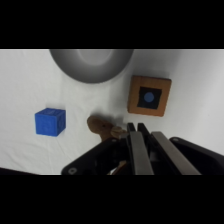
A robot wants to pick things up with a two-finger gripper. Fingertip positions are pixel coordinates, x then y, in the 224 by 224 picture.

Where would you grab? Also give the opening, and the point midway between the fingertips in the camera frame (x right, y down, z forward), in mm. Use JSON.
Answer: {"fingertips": [[37, 108], [68, 116]], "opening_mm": 86, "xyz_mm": [-162, -3, 328]}

